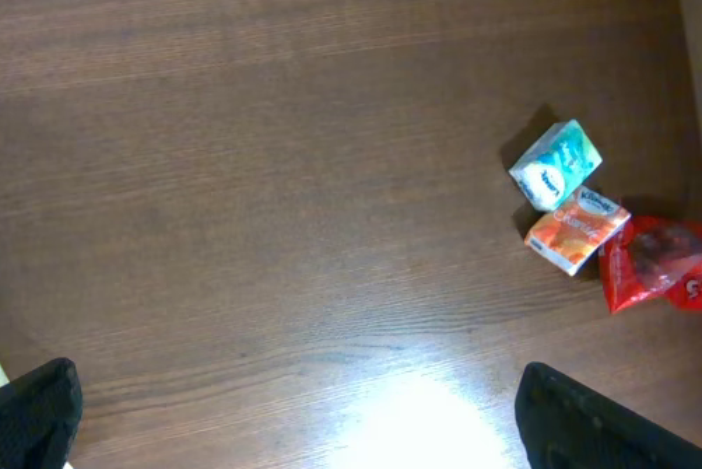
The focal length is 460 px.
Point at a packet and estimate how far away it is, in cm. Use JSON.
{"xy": [572, 230], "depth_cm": 41.4}
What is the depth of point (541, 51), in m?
0.452
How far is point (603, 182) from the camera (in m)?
0.462
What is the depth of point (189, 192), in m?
0.385
